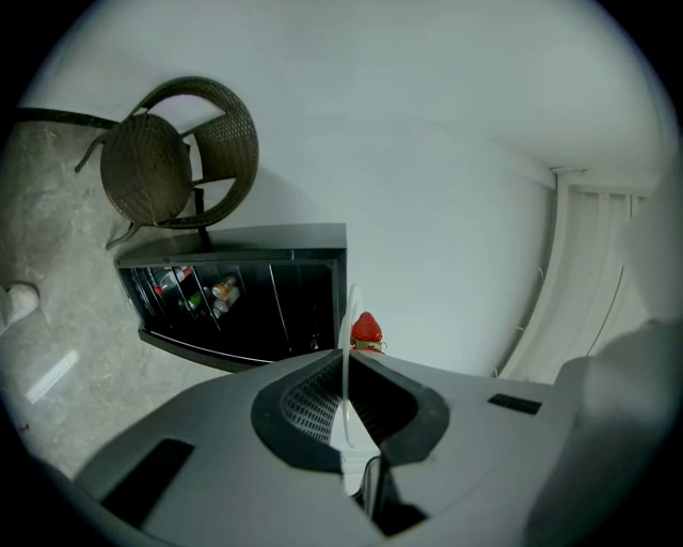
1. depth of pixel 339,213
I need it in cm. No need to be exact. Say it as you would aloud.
Eighty-seven centimetres.
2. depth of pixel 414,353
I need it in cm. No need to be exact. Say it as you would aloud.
One hundred eighteen centimetres.
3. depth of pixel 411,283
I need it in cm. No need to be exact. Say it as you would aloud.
One hundred centimetres.
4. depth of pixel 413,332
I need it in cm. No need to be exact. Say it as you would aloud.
One hundred eleven centimetres.
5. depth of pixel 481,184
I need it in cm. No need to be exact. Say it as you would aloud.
Seventy-four centimetres.
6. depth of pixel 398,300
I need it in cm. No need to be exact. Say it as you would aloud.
One hundred four centimetres.
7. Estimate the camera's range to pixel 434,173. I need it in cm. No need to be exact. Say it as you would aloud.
Seventy-six centimetres.
